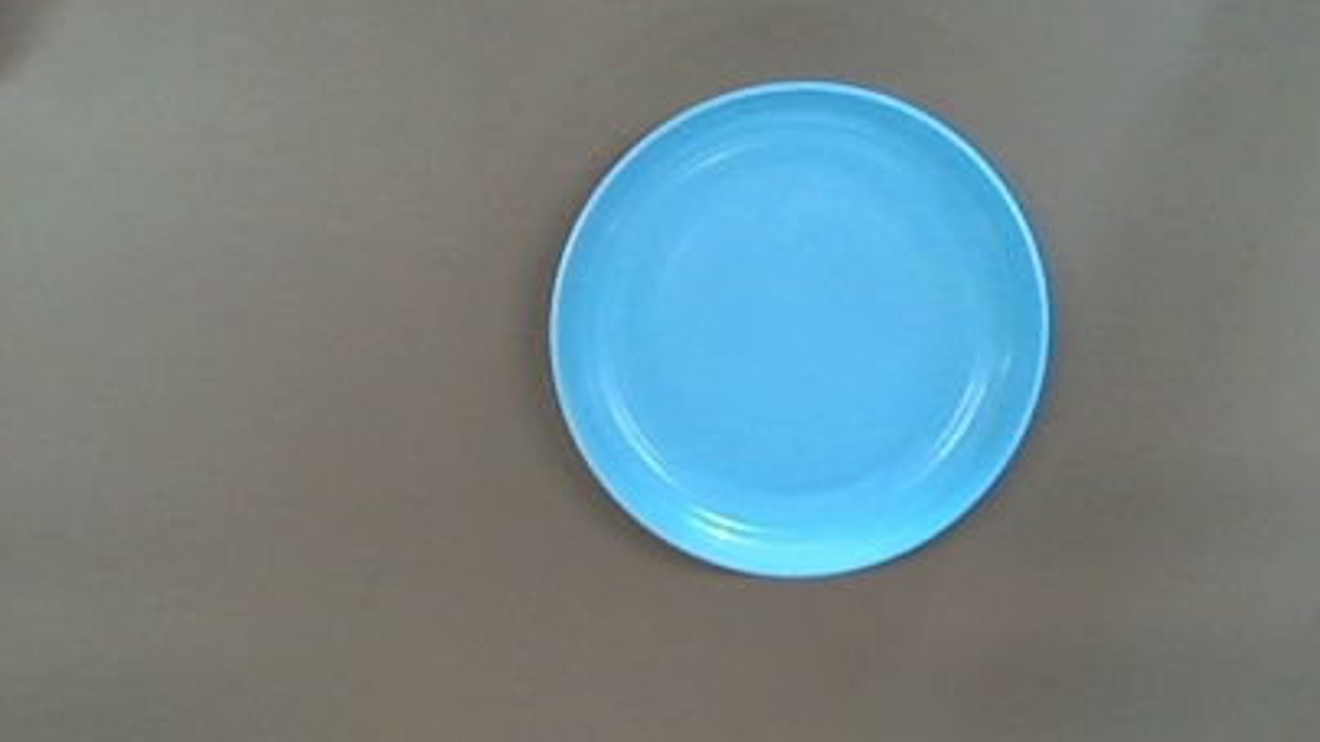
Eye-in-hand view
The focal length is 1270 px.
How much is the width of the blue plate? 7.9 in.
